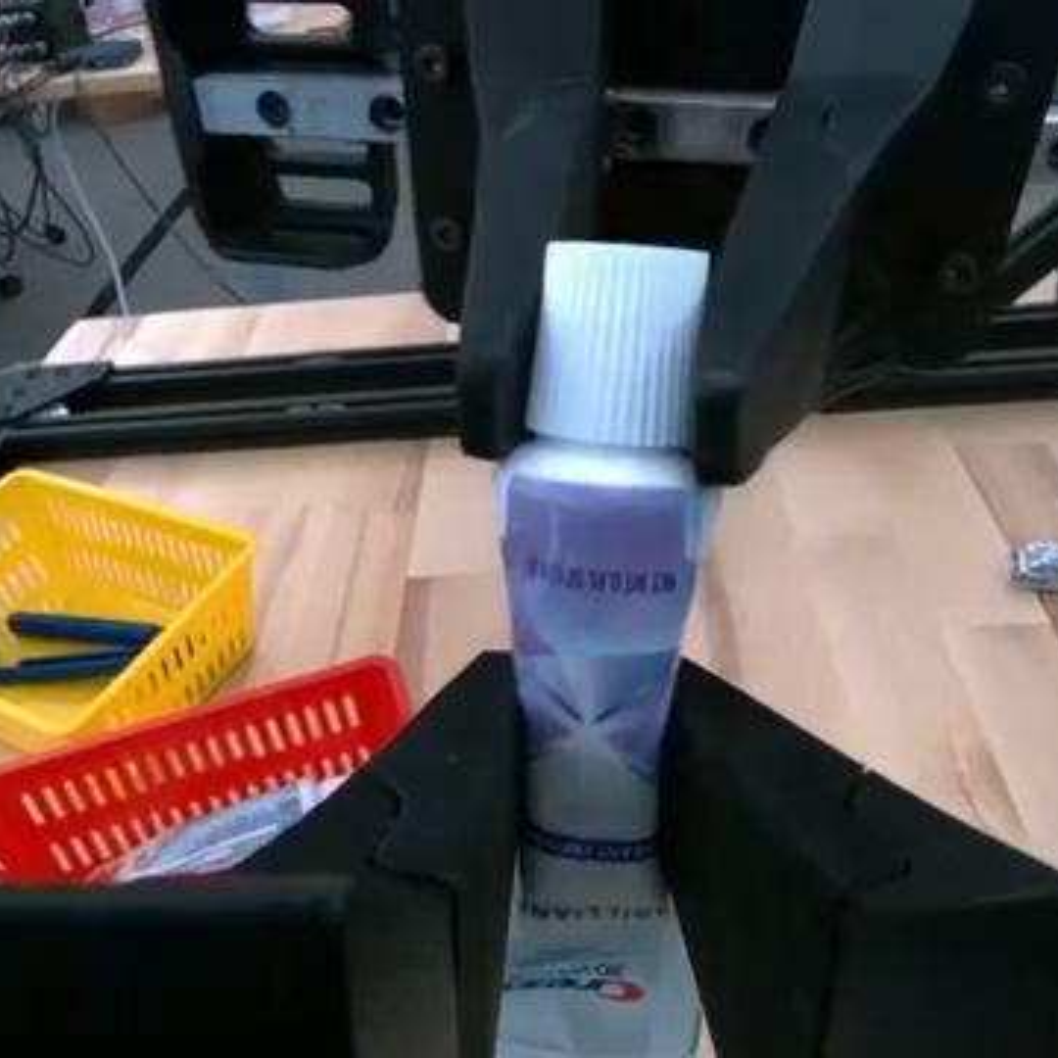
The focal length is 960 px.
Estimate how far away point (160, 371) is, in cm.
59.1
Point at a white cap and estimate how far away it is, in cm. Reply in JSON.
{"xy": [615, 348], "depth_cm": 8.4}
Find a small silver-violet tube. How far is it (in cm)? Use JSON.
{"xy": [598, 636], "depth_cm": 8.7}
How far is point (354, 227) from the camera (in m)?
0.18
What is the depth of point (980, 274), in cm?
13.2
